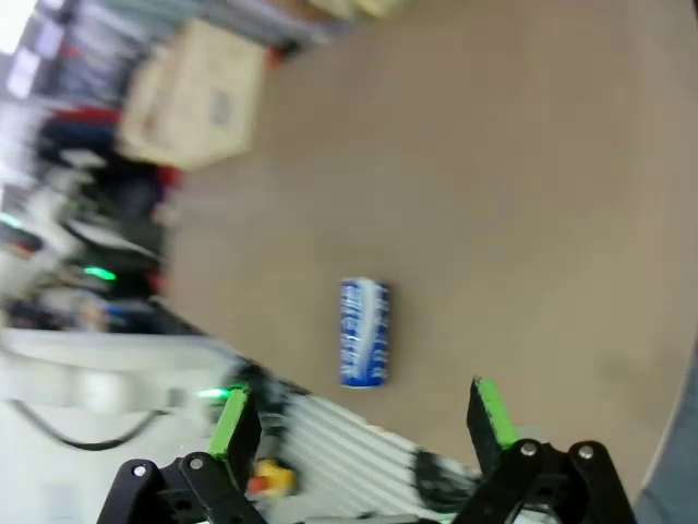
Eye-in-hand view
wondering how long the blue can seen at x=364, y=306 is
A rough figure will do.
Taking its longest dimension, the blue can seen at x=364, y=306 measures about 12 cm.
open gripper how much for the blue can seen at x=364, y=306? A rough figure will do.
In reality, the blue can seen at x=364, y=306 is 6 cm wide.
